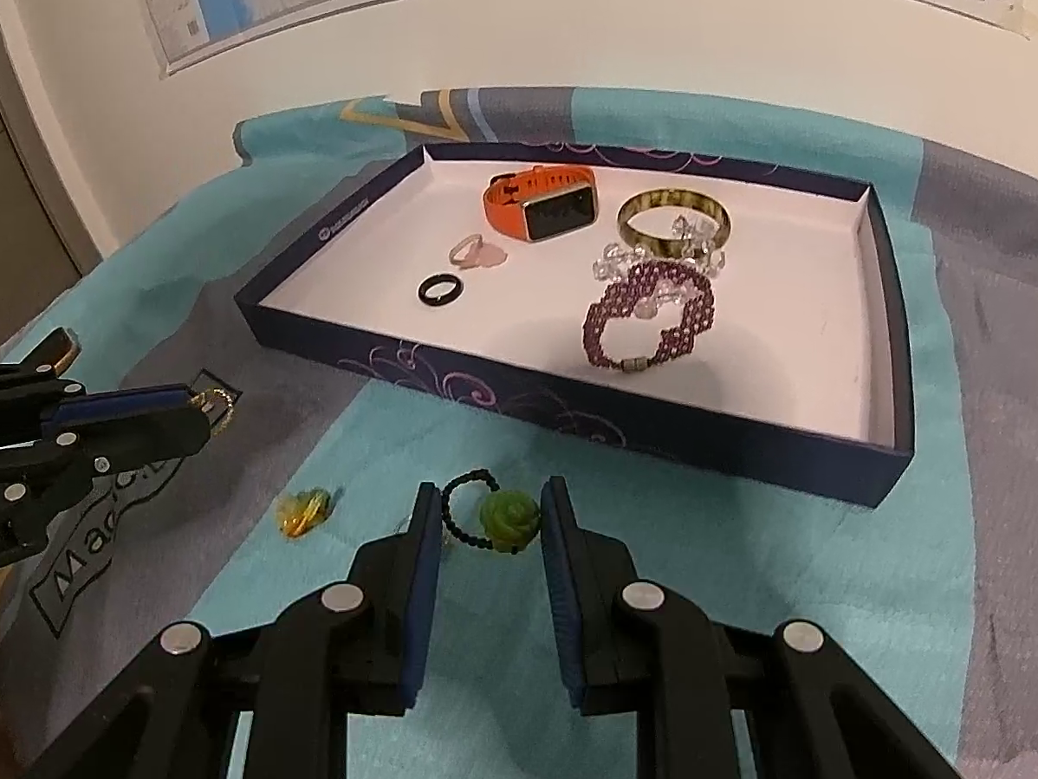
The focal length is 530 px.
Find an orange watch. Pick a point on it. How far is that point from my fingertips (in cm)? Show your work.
Where the fingertips would meet: at (491, 514), depth ≈ 12.9 cm
Orange watch: at (535, 204), depth ≈ 26.7 cm
Forward = object depth − fingertip depth = 26.7 − 12.9 = 13.8 cm
Right of the fingertips ≈ 2.4 cm
Down from the fingertips ≈ -12.2 cm
Total distance = √(forward² + right² + down²) = √(13.8² + 2.4² + (-12.2)²) = 18.6 cm
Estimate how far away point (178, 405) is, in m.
0.151
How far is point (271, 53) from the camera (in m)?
0.482
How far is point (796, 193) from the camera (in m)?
0.249
